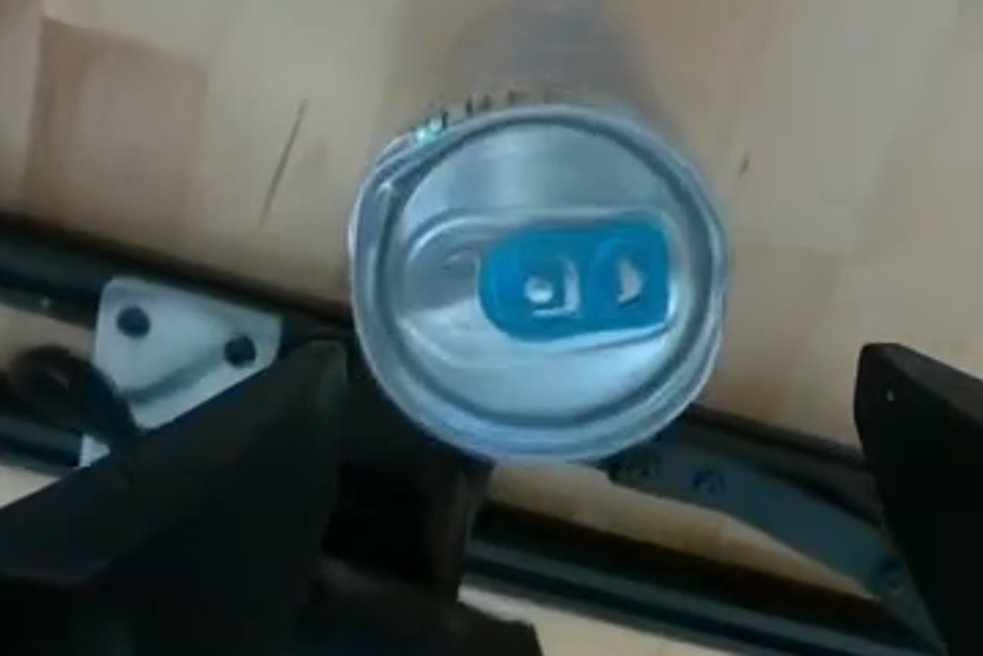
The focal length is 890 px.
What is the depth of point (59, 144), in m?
0.253
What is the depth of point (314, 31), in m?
0.241
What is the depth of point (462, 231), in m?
0.118
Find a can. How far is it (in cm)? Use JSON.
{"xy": [536, 218], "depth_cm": 11.7}
